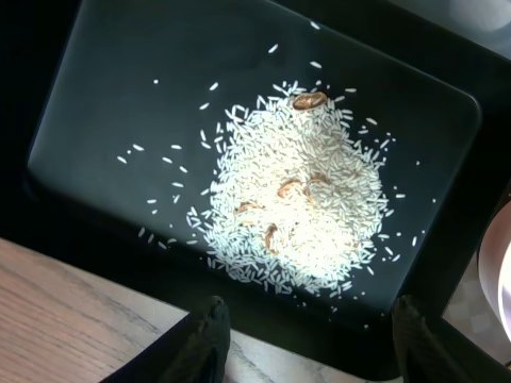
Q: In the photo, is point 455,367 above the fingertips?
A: no
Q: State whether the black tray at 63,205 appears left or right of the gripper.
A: left
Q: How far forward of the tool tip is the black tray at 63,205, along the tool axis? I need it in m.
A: 0.118
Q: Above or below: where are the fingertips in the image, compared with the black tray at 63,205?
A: below
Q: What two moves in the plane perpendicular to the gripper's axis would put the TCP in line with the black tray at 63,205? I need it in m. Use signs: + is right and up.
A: -0.153, -0.030
